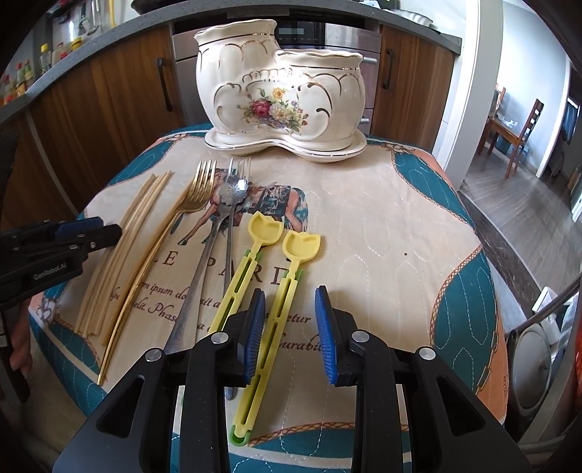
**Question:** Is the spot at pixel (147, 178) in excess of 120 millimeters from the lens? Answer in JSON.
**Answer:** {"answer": true}

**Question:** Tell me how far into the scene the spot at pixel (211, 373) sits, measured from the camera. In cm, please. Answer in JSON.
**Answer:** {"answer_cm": 5.7}

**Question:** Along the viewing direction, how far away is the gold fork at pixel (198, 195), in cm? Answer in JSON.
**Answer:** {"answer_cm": 19.7}

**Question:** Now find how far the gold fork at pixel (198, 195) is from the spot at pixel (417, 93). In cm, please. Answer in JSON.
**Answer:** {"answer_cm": 89.4}

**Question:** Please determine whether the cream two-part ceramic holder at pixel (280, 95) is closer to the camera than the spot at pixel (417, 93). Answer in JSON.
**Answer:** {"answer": true}

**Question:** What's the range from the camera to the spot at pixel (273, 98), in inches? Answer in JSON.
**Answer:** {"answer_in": 6.8}

